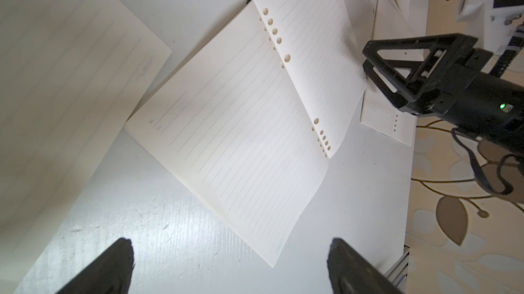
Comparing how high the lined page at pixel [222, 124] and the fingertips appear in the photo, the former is higher.
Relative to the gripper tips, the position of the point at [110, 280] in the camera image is lower.
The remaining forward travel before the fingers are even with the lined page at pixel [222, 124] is 4 in.
